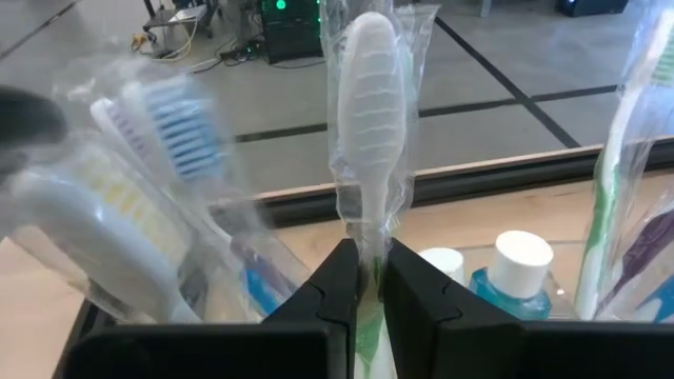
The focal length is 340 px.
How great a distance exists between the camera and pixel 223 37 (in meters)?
3.124

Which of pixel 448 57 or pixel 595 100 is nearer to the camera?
pixel 595 100

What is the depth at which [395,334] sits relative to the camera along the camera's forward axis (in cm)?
8.2

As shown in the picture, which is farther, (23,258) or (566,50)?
(566,50)

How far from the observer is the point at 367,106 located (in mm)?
90

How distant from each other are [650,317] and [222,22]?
381.5 cm

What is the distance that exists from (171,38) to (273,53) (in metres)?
1.161

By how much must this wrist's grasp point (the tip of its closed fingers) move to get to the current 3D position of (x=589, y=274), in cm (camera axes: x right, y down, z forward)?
(10.7, 1.9, 4.8)

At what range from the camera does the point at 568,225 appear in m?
0.273

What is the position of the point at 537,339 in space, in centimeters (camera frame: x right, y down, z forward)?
(2.1, 1.5, 3.5)

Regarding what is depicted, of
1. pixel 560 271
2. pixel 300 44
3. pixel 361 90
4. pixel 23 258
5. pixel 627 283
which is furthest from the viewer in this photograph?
pixel 300 44

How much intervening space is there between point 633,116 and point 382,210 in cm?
13.7

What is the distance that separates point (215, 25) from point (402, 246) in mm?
3791

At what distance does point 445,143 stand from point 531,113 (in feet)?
1.994

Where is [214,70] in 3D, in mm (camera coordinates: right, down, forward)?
(-984, -968, 2676)

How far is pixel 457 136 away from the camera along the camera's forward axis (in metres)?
1.878

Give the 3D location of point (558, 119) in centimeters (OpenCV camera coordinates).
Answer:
(125.2, -41.8, 192.7)

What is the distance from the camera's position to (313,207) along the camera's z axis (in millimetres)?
281

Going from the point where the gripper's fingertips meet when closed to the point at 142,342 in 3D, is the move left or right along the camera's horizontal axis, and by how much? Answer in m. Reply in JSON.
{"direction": "left", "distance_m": 0.030}

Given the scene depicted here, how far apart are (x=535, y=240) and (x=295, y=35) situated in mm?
2831

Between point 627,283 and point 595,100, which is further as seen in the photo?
point 595,100

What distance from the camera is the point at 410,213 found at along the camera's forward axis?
0.961 feet

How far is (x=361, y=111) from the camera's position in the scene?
90 mm

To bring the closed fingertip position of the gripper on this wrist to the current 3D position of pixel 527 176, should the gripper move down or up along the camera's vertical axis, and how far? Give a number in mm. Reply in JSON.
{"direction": "up", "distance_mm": 33}

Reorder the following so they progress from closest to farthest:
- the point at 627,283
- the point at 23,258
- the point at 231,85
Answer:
1. the point at 627,283
2. the point at 23,258
3. the point at 231,85

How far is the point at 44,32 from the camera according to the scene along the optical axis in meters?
3.306

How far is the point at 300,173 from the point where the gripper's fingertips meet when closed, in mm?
1642
